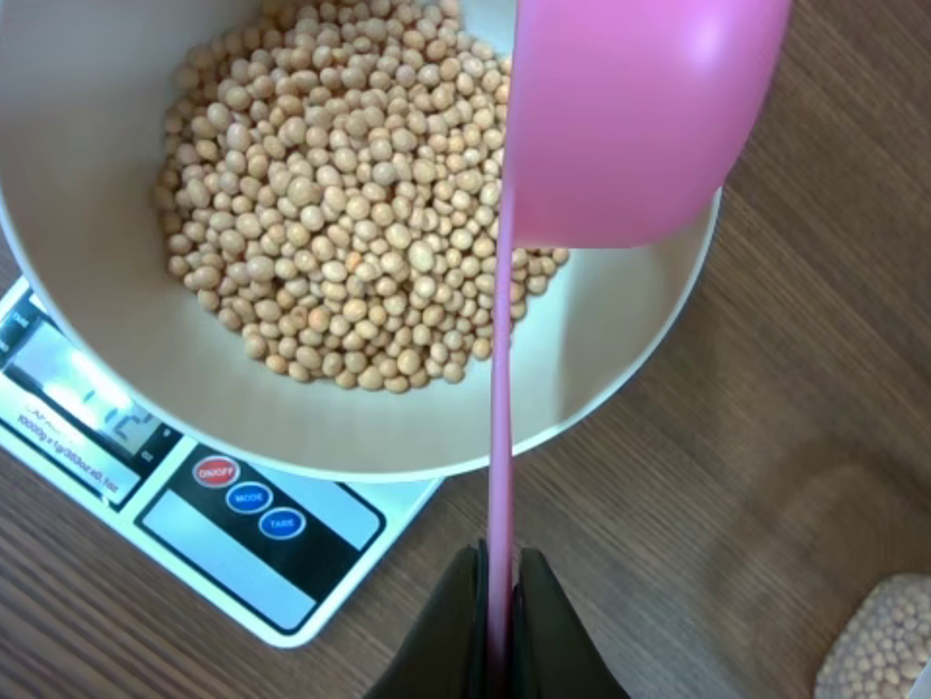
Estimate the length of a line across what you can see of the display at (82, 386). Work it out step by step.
True span ≈ 5.0 cm
Endpoints: (24, 342), (149, 437)
Apparent span = sqrt((149 - 24)^2 + (437 - 342)^2) = 157 px
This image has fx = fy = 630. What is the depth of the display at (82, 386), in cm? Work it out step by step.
Depth = focal length * true span / apparent span = 630 * 5.0 / 157 = 20.1 cm
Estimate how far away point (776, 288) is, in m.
0.27
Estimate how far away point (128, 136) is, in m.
0.17
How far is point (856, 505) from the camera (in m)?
0.27
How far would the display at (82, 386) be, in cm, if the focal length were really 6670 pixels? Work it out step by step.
Depth = focal length * true span / apparent span = 6670 * 5.0 / 157 = 212.4 cm
